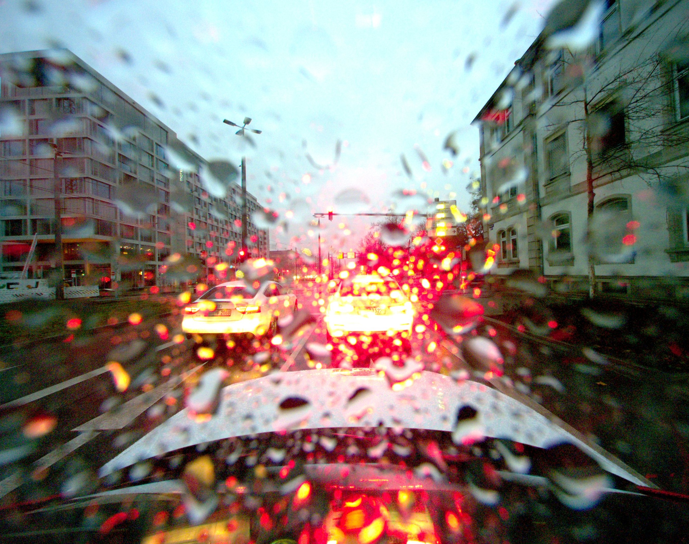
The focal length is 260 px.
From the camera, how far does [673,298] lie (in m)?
7.75

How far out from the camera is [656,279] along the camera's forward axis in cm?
815

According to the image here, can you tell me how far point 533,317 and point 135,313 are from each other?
1350 cm

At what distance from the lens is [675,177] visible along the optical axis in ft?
25.0

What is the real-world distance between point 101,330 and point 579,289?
1723 centimetres

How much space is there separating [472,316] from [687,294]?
5.95 m

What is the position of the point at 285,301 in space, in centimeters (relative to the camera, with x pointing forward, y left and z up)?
(715, 178, -85)

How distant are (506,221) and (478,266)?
320cm

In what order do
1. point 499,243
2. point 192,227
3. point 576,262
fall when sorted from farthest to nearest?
point 192,227 > point 499,243 > point 576,262

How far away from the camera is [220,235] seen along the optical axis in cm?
7475

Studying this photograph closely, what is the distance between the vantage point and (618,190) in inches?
365

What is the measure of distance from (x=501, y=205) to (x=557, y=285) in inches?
242

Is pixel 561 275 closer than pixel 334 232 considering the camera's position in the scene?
Yes

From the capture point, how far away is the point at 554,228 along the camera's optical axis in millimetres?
12481

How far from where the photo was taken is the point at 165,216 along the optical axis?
56.3 m

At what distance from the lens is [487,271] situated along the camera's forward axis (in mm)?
15507

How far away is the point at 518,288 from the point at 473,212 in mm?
5028

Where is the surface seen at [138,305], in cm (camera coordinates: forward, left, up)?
(1423, 1163, -189)

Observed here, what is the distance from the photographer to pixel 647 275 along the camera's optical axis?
8.47 metres

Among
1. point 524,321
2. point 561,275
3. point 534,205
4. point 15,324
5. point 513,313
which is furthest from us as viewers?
point 534,205

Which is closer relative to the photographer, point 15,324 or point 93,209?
point 15,324

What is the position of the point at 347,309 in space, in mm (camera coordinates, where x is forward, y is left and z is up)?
(4973, 33, -752)

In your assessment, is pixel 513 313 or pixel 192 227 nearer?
pixel 513 313
